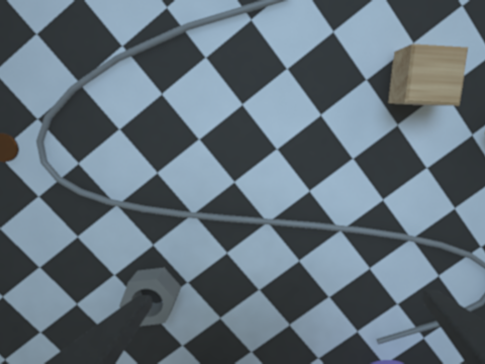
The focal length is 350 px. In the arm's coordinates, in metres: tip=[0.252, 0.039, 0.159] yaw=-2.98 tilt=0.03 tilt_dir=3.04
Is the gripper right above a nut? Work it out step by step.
Nut: pixel (161, 285)
Going straight down, the gripper lands at: (279, 204)
Error right in the image ≈ -0.078 m
Error up in the image ≈ -0.047 m
Image right, in the arm's axes = (cos(yaw), sin(yaw)) = (cos(-2.98), sin(-2.98)) = (-0.987, -0.161)
Image up, in the arm's axes = (-sin(yaw), cos(yaw)) = (0.161, -0.987)
Move = error right * image right + error up * image up = -0.078 * (-0.987, -0.161) + (-0.047) * (0.161, -0.987) = (0.069, 0.059) m
New position = tip + move = (0.252, 0.039) + (0.069, 0.059) = (0.321, 0.098) m
Length of the move = sqrt(0.069^2 + 0.059^2) = 0.091 m
Lined up (within 0.02 m)? 0.091 >= 0.02, so no
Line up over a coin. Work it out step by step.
Coin: pixel (3, 147)
Going straight down, the gripper lands at: (279, 204)
Error right in the image ≈ -0.172 m
Error up in the image ≈ 0.044 m
Image right, in the arm's axes = (cos(yaw), sin(yaw)) = (cos(-2.98), sin(-2.98)) = (-0.987, -0.161)
Image up, in the arm's axes = (-sin(yaw), cos(yaw)) = (0.161, -0.987)
Move = error right * image right + error up * image up = -0.172 * (-0.987, -0.161) + 0.044 * (0.161, -0.987) = (0.177, -0.016) m
New position = tip + move = (0.252, 0.039) + (0.177, -0.016) = (0.429, 0.023) m
Length of the move = sqrt(0.177^2 + (-0.016)^2) = 0.178 m
Lined up already (within 0.02 m)? 0.178 >= 0.02, so no
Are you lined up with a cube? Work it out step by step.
Cube: pixel (427, 75)
Going straight down, the gripper lands at: (279, 204)
Error right in the image ≈ 0.083 m
Error up in the image ≈ 0.079 m
Image right, in the arm's axes = (cos(yaw), sin(yaw)) = (cos(-2.98), sin(-2.98)) = (-0.987, -0.161)
Image up, in the arm's axes = (-sin(yaw), cos(yaw)) = (0.161, -0.987)
Move = error right * image right + error up * image up = 0.083 * (-0.987, -0.161) + 0.079 * (0.161, -0.987) = (-0.069, -0.091) m
New position = tip + move = (0.252, 0.039) + (-0.069, -0.091) = (0.183, -0.052) m
Length of the move = sqrt((-0.069)^2 + (-0.091)^2) = 0.114 m
Lined up (within 0.02 m)? 0.114 >= 0.02, so no
